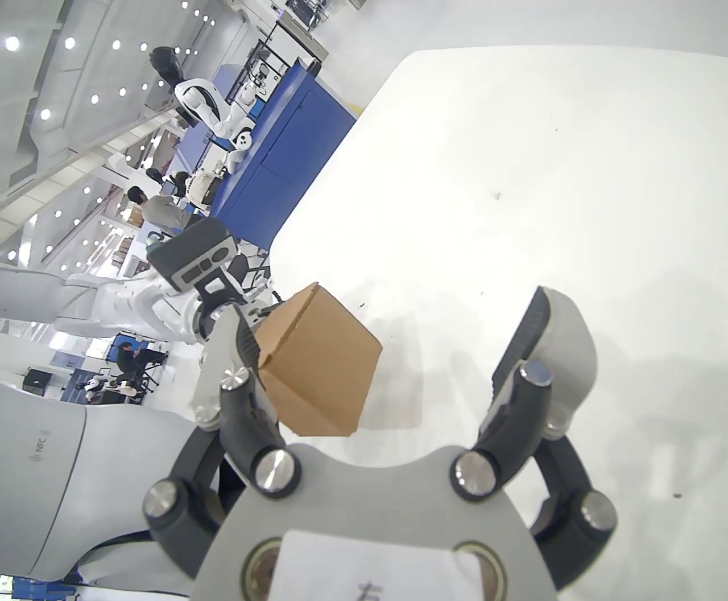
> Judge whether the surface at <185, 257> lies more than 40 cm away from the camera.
No.
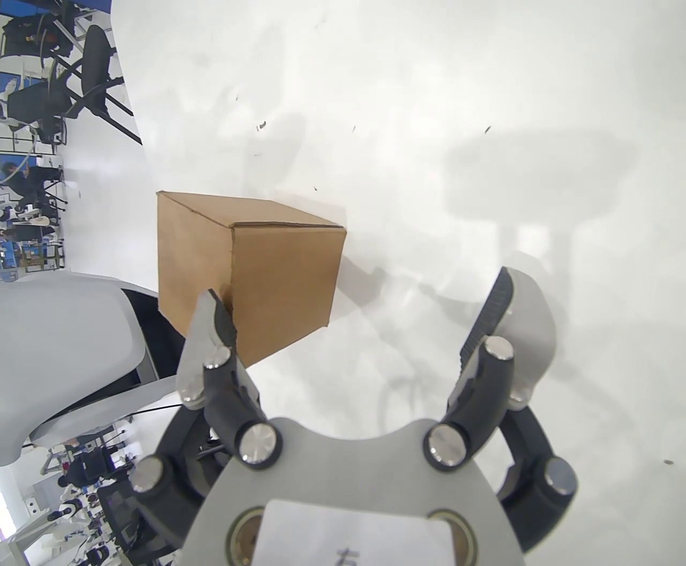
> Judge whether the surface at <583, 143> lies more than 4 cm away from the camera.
Yes.
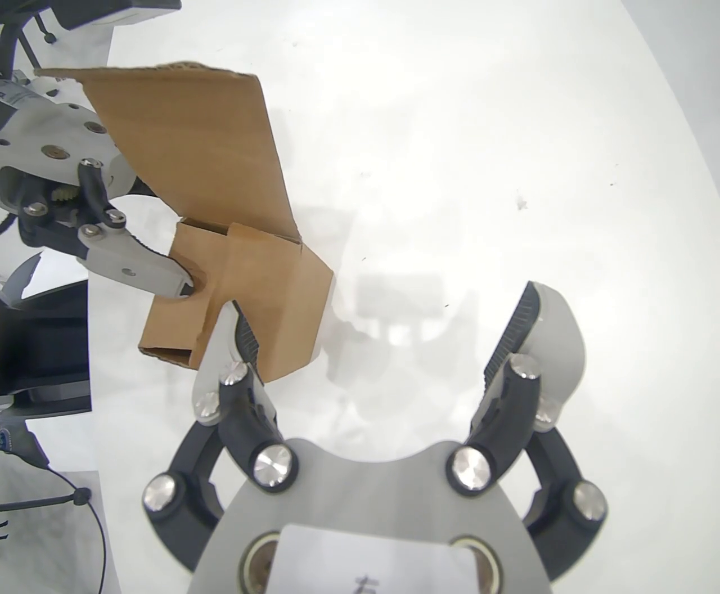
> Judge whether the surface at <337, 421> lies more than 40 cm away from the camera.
No.
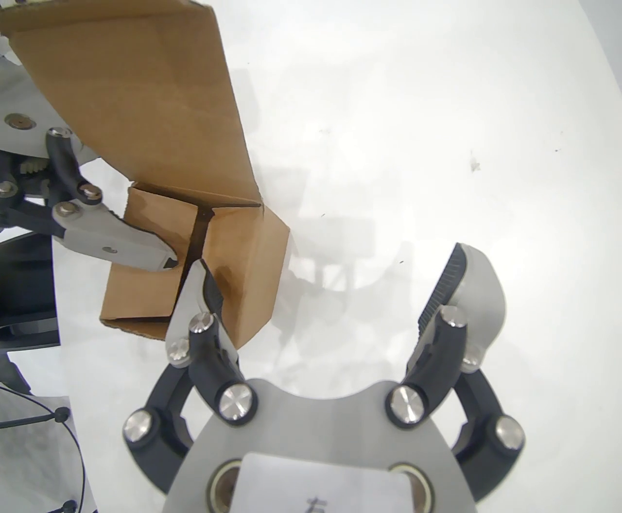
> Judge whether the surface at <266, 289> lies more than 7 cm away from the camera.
Yes.
